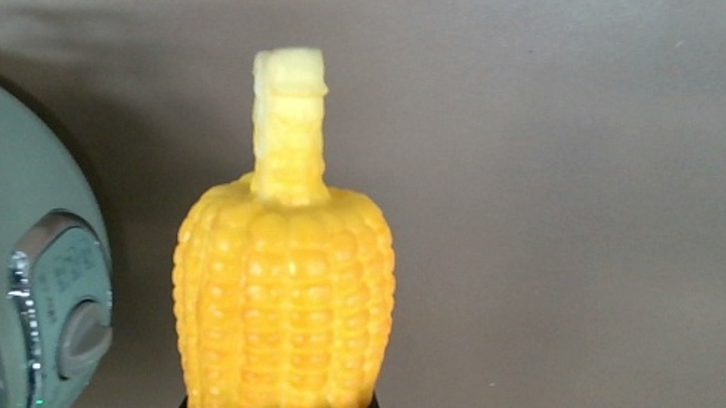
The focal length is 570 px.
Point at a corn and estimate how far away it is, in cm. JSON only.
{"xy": [286, 314], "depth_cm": 10.9}
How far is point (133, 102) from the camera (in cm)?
33.3
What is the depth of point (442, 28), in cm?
31.1
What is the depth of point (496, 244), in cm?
34.9
